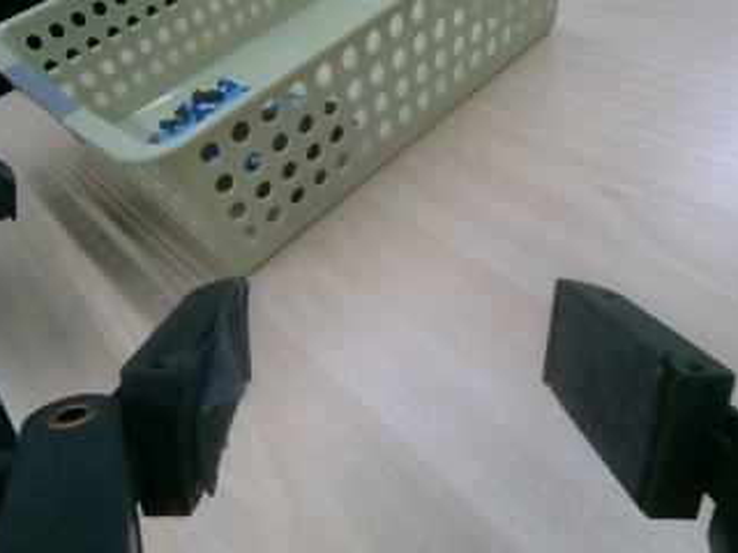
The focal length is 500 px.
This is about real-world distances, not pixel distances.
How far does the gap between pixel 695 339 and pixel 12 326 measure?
30.3 centimetres

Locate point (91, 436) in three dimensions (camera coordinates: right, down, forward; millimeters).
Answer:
(-34, 19, 59)

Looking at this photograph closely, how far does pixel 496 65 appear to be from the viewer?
296 millimetres

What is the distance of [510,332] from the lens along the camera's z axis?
0.646ft

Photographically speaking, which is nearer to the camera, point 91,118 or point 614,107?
point 91,118

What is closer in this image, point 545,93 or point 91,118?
point 91,118

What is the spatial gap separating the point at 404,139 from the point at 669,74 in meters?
0.15

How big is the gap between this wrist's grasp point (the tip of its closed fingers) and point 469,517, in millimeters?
88

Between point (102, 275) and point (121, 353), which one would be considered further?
point (102, 275)

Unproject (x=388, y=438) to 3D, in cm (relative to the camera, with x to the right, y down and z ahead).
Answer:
(0.7, 5.8, 17.9)

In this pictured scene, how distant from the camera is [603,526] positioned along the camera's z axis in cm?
15.2

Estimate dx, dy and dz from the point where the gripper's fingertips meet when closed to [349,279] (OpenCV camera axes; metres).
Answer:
(-0.014, -0.005, 0.114)

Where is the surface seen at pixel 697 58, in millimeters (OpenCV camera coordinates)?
(182, -121, 283)

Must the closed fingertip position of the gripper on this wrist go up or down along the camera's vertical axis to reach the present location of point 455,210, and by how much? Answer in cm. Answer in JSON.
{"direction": "up", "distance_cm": 3.8}

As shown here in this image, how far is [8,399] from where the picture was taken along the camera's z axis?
21.7 centimetres

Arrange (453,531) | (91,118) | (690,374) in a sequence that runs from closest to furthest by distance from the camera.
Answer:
(690,374) → (453,531) → (91,118)

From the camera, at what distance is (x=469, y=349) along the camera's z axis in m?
0.20

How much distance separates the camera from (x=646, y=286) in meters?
0.20

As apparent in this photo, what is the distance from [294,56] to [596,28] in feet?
0.66

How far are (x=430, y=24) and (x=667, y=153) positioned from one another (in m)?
0.13

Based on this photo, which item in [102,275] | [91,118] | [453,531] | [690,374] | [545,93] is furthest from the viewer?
[545,93]

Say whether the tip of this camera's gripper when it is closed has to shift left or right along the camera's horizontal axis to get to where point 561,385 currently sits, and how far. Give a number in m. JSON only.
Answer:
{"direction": "right", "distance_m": 0.033}

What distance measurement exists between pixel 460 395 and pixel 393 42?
15.6 cm

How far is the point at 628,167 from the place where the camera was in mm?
241

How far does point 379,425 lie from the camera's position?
0.18m

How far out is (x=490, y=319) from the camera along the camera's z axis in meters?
0.20

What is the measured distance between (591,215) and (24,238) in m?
0.31
